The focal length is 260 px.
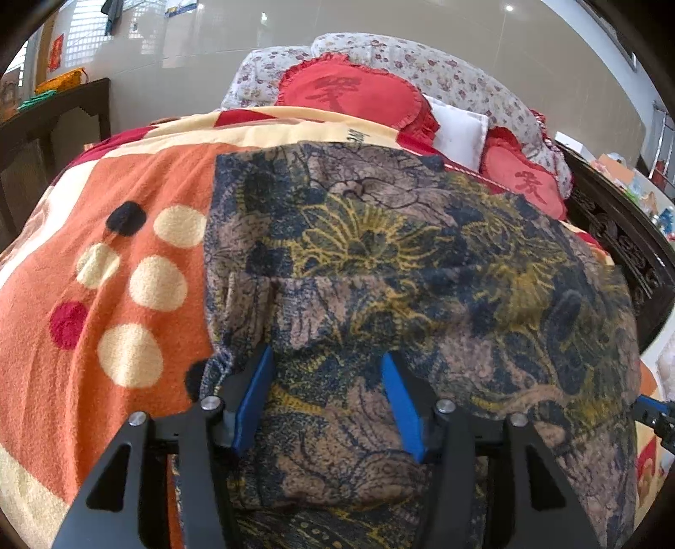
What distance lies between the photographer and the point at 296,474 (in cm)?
8.1

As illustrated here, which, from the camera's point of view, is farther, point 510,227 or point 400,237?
point 510,227

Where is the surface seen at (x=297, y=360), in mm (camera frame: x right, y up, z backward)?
(-13, -31, -110)

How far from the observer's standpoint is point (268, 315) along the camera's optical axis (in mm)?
116

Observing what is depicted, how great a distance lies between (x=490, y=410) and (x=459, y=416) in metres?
0.07

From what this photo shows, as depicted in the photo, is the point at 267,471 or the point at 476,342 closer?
the point at 267,471

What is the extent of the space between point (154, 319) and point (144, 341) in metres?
0.01

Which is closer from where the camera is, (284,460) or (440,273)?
(284,460)

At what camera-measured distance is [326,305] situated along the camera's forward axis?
11.8 centimetres

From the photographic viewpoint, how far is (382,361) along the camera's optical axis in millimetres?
112

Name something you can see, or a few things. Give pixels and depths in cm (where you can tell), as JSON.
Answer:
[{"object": "orange spotted blanket", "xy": [85, 287]}, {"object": "white pillow", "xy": [458, 131], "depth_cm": 55.7}]

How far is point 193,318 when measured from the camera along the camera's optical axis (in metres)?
0.12

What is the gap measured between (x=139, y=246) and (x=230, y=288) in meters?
0.07

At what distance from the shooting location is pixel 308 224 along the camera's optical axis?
0.453ft

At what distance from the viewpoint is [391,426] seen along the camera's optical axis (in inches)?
3.81

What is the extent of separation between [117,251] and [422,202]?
0.20 metres

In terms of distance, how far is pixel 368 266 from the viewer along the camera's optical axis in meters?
0.13

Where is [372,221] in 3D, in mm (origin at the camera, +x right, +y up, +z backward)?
(26, 39, -144)
